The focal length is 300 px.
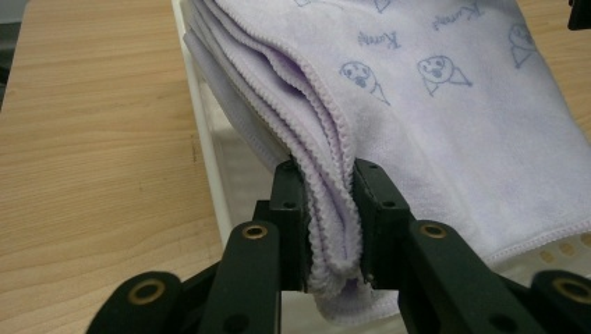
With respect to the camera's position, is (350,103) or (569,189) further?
(569,189)

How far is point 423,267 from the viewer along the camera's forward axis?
6.3cm

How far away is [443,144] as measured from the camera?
0.15 m

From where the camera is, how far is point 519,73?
0.17 meters

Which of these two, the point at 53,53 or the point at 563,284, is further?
the point at 53,53

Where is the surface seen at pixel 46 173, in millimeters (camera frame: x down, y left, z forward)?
(5, 194, 233)

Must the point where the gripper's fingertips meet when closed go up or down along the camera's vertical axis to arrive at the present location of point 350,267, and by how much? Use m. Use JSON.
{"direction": "down", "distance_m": 0.021}

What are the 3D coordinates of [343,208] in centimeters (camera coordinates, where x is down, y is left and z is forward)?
(1.2, -1.4, 9.0)

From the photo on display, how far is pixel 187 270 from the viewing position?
0.20m

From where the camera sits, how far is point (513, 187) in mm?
150

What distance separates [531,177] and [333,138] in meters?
0.12

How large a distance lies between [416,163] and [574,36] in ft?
1.58

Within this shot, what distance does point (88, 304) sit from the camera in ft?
0.61

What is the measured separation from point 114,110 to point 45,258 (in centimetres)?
13.5

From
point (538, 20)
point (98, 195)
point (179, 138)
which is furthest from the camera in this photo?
point (538, 20)

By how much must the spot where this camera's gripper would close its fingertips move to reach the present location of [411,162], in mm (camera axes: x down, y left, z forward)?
(-10, -38, 11)

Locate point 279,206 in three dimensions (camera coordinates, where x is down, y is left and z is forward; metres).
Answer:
(0.010, 0.004, 0.076)

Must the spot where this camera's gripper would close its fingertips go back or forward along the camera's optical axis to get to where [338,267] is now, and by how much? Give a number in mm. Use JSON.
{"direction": "back", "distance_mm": 29}

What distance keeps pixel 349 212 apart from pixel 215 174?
0.08 metres

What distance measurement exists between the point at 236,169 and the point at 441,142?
15.5 centimetres

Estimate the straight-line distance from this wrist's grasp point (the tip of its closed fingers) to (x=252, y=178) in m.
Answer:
0.14

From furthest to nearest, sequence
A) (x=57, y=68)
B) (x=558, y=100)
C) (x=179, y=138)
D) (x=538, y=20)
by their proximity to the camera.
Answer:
(x=538, y=20) → (x=57, y=68) → (x=179, y=138) → (x=558, y=100)

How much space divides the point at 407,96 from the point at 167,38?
293 millimetres

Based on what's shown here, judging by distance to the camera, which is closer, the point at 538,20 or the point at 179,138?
the point at 179,138

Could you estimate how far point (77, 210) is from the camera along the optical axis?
0.22 m

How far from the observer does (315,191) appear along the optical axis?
0.297 ft

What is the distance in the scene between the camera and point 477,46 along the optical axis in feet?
0.57
